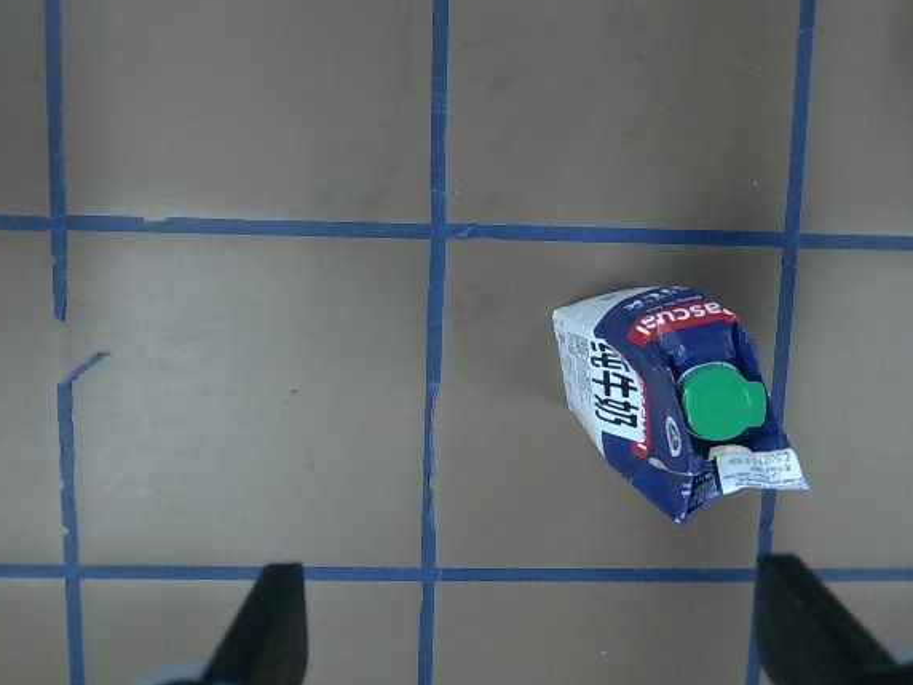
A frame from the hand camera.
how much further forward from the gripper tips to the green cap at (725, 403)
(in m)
0.151 m
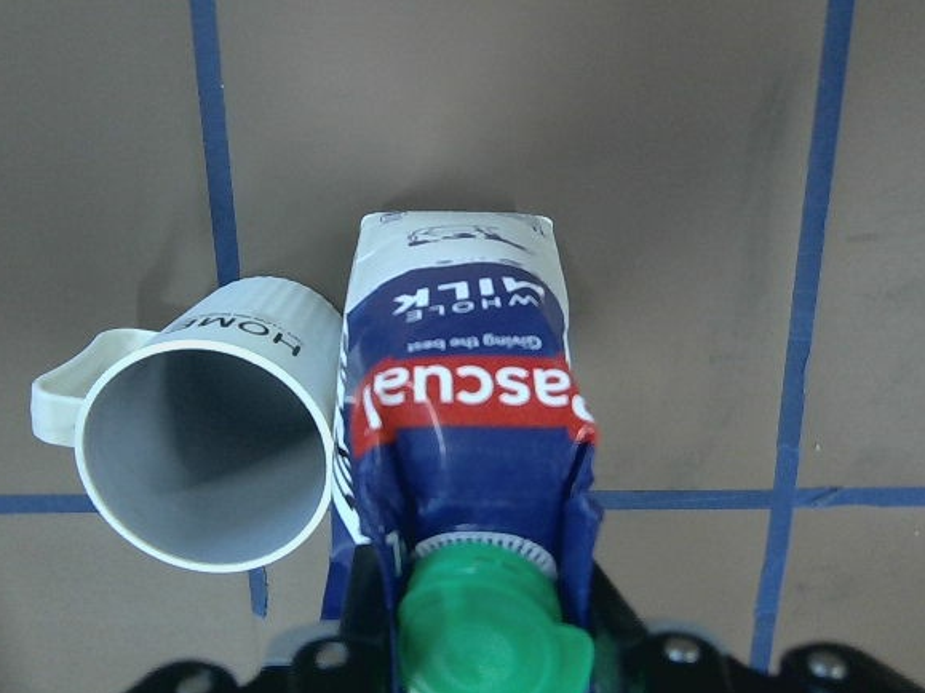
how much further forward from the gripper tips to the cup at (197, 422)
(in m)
0.155 m
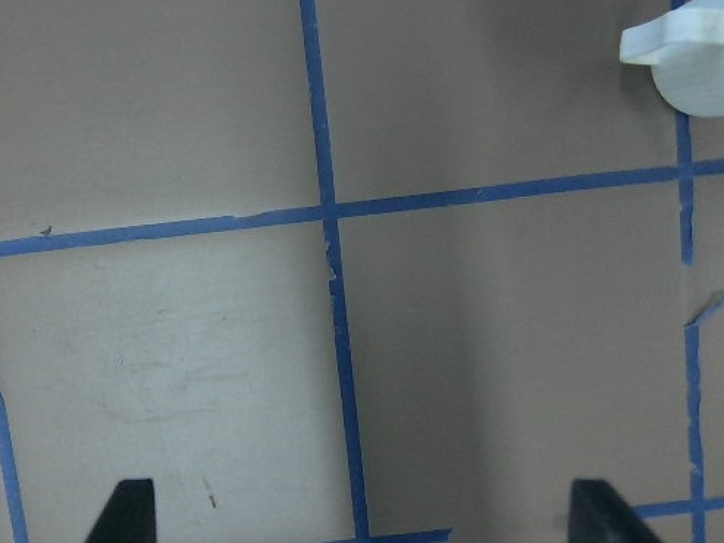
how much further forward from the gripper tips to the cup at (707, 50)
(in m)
0.224 m
